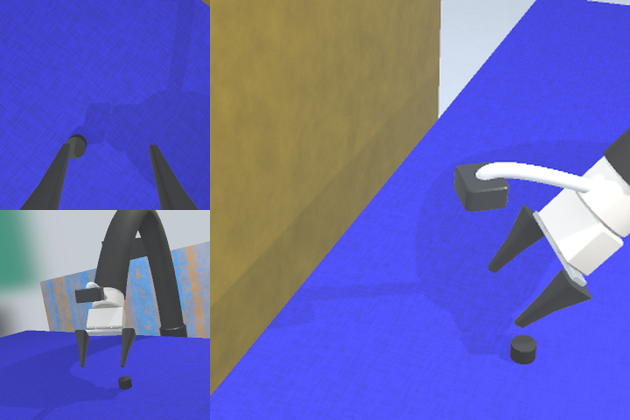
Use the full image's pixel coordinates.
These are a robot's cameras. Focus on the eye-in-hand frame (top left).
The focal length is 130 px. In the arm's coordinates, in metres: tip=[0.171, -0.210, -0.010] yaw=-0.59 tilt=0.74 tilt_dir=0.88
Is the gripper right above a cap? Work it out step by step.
Cap: pixel (77, 145)
Spot straight below the gripper: (106, 136)
Gap right in the image ≈ -0.035 m
Gap up in the image ≈ -0.008 m
Image right, in the arm's axes = (cos(yaw), sin(yaw)) = (cos(-0.59), sin(-0.59)) = (0.831, -0.556)
Image up, in the arm's axes = (-sin(yaw), cos(yaw)) = (0.556, 0.831)
Move = gap right × image right + gap up × image up = -0.035 × (0.831, -0.556) + (-0.008) × (0.556, 0.831) = (-0.034, 0.013) m
New position = tip + move = (0.171, -0.210) + (-0.034, 0.013) = (0.137, -0.197) m
Length of the move = √((-0.034)² + 0.013²) = 0.036 m
Lined up (within 0.02 m)? 0.036 ≥ 0.02, so no
